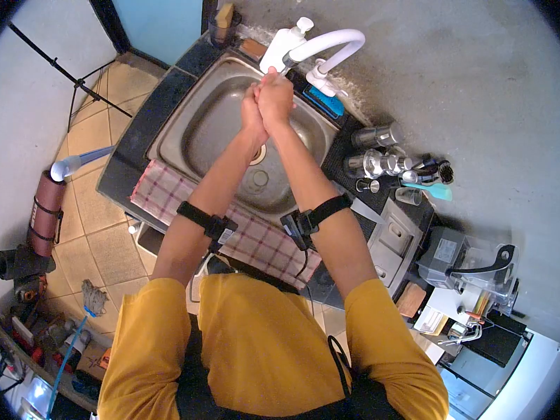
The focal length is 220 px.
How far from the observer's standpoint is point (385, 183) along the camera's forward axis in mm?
727

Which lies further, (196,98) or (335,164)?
(335,164)

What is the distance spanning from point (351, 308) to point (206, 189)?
27.7 cm

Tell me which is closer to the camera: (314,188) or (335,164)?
(314,188)

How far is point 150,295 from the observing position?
0.221 meters

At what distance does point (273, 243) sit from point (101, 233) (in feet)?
4.335

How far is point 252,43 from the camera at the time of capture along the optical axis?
498mm

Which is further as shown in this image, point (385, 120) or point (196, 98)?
point (385, 120)

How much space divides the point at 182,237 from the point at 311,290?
51.7cm

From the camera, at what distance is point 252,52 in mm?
511

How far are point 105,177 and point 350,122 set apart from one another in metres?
0.755

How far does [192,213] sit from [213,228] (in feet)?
0.146

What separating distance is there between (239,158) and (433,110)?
509 mm

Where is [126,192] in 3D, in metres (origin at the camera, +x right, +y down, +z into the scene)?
(-0.389, -0.047, 0.446)

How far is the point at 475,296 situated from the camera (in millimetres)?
697

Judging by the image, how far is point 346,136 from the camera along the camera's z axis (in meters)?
0.658

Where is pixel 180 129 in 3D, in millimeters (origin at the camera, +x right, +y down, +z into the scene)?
(-264, -214, 502)

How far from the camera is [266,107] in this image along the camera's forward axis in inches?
13.47

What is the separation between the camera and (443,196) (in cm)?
58.1

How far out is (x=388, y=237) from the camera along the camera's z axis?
32.25 inches

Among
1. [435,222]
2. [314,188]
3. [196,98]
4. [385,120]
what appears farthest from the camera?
[435,222]

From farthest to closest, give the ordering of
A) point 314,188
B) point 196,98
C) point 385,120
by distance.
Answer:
point 385,120 → point 196,98 → point 314,188

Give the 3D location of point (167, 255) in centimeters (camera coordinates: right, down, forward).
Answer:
(-15.9, 6.5, 27.1)
